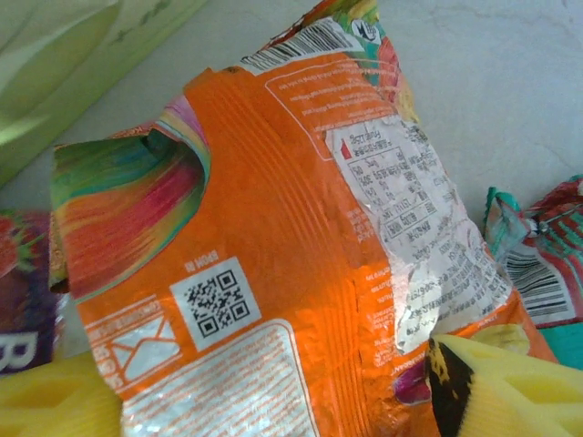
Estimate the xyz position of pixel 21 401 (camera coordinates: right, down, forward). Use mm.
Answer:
(-48, 33, 64)

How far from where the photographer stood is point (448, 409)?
0.080m

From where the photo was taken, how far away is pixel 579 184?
13.5cm

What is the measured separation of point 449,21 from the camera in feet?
0.498

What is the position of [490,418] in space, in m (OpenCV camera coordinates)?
(0.037, 0.036, 0.064)

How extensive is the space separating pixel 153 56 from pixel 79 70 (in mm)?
36

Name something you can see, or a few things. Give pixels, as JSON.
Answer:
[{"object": "orange packet", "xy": [273, 218]}]

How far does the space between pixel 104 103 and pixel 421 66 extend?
0.123 m

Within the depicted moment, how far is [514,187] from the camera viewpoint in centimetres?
14.8

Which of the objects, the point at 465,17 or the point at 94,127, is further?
the point at 465,17

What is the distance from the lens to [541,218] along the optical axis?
13.6 centimetres

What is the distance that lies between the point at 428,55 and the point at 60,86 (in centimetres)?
13.5

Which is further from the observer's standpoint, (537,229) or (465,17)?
(465,17)

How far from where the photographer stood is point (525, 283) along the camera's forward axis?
11.7 cm

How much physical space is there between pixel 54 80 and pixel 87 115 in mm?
31

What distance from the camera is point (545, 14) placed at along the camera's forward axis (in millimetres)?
160

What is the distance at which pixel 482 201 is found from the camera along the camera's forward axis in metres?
0.144
